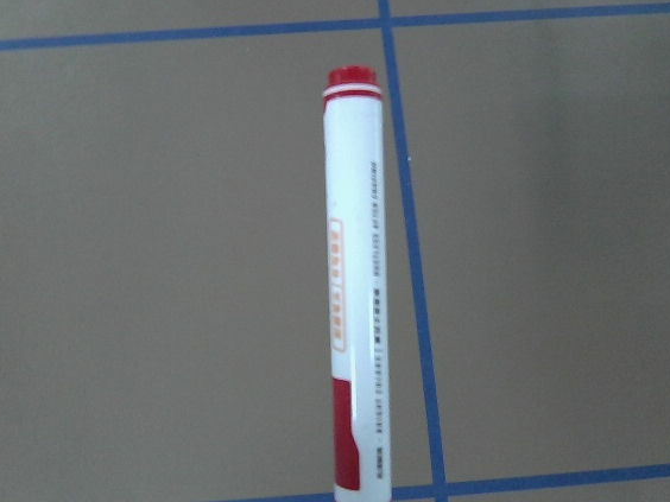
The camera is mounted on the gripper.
- Tell me the distance from the viewpoint to point (372, 201).
1. 87 millimeters 2. 146 millimeters 3. 411 millimeters 4. 245 millimeters
- 2. 146 millimeters
- Find the distance between point (586, 493) and the camera.
1. 630 millimeters 2. 437 millimeters
- 2. 437 millimeters
- What is the depth value of point (453, 246)?
1. 774 millimeters 2. 162 millimeters 3. 460 millimeters 4. 273 millimeters
- 3. 460 millimeters
- Give the depth of point (109, 214) relative to the camera.
1. 260 millimeters 2. 444 millimeters 3. 758 millimeters
- 2. 444 millimeters
- So how far is point (372, 201) from point (102, 63)?
1. 211 millimeters 2. 110 millimeters 3. 404 millimeters
- 3. 404 millimeters
